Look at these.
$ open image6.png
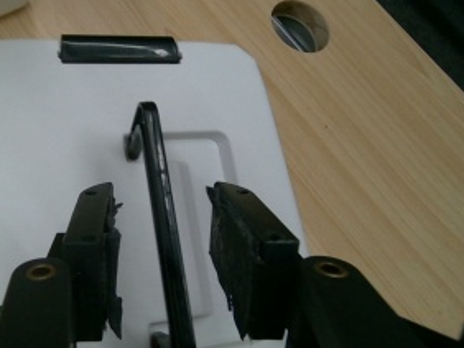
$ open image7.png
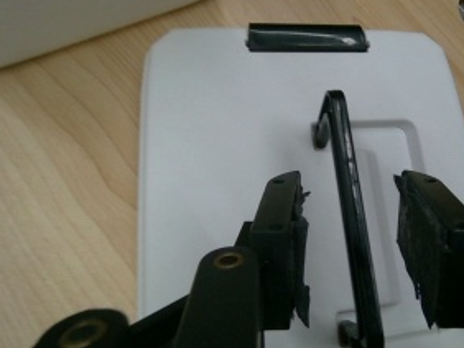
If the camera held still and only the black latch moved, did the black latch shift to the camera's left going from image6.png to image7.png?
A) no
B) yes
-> A
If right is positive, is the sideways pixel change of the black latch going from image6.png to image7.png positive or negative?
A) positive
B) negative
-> A
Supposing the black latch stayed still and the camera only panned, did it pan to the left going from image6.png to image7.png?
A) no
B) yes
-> B
